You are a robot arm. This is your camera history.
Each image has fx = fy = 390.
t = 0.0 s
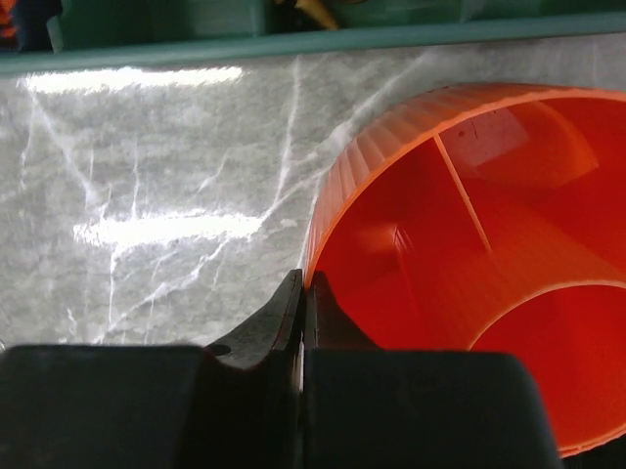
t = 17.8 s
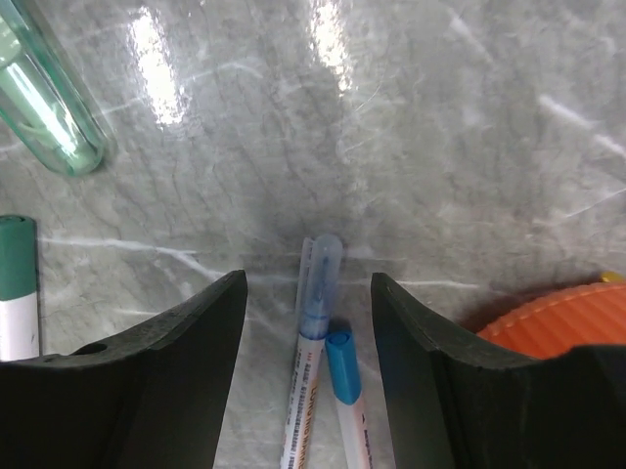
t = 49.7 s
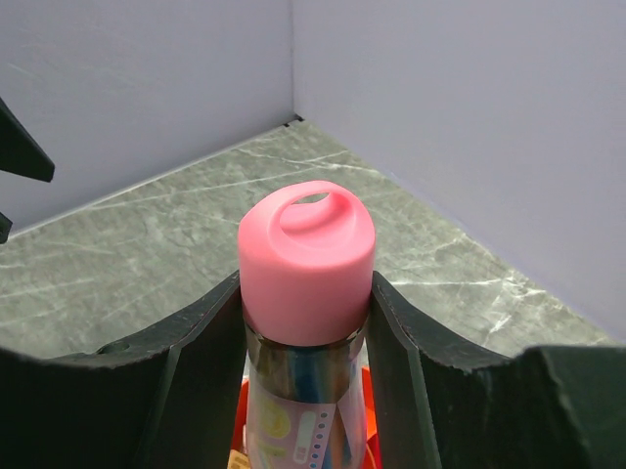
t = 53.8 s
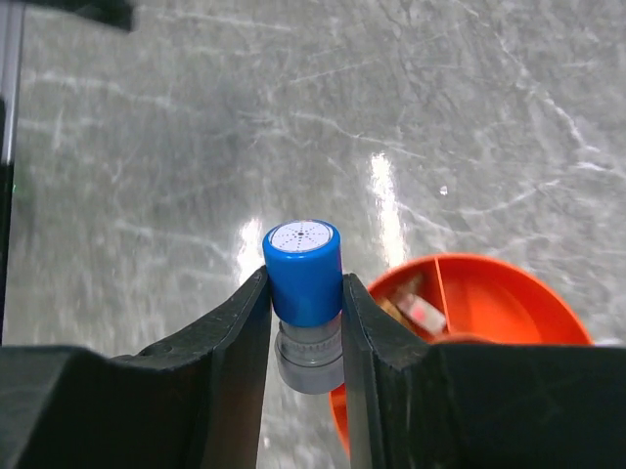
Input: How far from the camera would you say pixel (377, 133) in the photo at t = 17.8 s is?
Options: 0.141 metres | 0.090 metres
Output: 0.141 metres
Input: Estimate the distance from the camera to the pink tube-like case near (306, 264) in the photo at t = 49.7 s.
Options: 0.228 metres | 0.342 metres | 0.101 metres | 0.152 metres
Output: 0.101 metres
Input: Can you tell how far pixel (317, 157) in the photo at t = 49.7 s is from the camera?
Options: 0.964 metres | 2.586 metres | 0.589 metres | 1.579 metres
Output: 0.589 metres
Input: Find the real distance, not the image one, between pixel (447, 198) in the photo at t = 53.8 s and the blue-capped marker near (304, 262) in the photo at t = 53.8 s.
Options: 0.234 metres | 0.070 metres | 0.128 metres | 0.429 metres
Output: 0.234 metres
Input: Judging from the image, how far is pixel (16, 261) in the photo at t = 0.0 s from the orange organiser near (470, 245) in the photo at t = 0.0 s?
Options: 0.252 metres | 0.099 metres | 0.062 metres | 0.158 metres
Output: 0.252 metres
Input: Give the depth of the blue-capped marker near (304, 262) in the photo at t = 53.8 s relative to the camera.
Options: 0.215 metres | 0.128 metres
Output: 0.128 metres
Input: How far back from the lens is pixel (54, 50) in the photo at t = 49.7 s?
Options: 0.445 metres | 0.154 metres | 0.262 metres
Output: 0.445 metres
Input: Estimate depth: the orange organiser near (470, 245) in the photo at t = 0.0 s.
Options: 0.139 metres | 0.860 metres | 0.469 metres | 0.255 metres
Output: 0.139 metres
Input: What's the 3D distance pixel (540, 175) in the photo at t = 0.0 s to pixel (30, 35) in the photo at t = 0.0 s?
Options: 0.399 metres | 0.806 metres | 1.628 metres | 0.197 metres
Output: 0.197 metres
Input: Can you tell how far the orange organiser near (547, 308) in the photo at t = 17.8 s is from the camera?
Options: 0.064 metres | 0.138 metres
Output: 0.138 metres
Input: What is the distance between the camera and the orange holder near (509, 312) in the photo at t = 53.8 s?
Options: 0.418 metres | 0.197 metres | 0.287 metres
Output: 0.287 metres
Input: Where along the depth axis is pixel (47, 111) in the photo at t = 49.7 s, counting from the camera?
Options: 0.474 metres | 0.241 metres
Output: 0.474 metres
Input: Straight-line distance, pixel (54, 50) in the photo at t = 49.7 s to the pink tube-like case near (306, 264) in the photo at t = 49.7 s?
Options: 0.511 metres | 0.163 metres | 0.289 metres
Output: 0.511 metres
